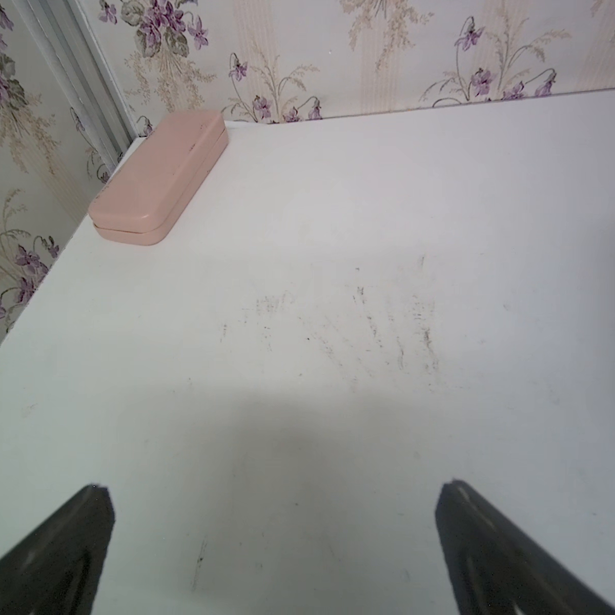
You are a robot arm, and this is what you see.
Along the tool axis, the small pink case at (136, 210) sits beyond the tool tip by 22.0 cm.
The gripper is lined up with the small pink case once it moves 11.3 cm to the left and 2.4 cm up.
